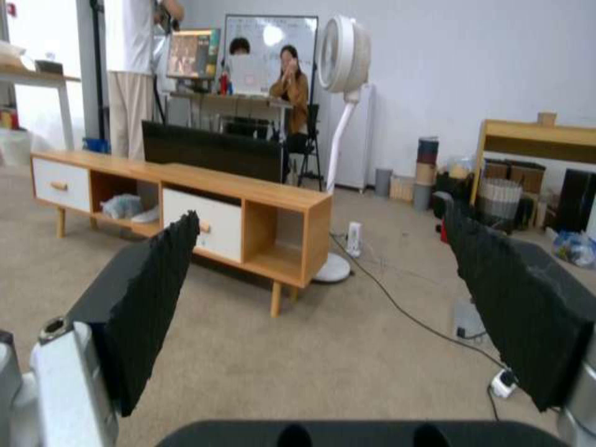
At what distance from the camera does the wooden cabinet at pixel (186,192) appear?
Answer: about 1422 millimetres
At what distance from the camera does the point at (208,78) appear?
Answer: about 2803 millimetres
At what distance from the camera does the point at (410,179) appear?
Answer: about 3811 millimetres
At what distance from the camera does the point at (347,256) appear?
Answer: about 1982 millimetres
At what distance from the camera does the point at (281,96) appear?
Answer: about 3099 millimetres
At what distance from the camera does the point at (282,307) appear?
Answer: about 1368 millimetres
